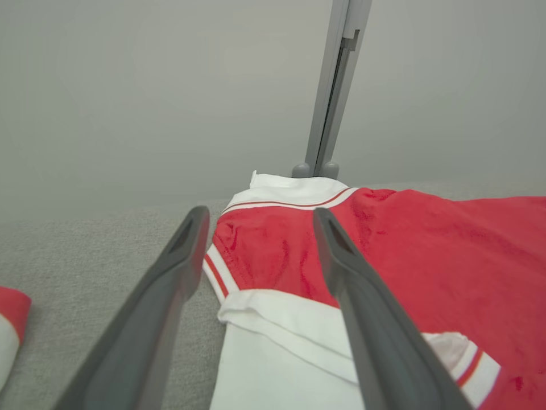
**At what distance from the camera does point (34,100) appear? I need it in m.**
About 0.425 metres from the camera.

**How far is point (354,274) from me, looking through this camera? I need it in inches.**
It's roughly 3.0 inches from the lens.

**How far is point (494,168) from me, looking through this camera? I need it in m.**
Around 0.761 metres.

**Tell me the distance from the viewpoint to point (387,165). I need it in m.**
Depth: 0.679 metres.

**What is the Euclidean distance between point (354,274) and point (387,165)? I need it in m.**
My estimate is 0.665 metres.

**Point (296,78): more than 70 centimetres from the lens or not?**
no

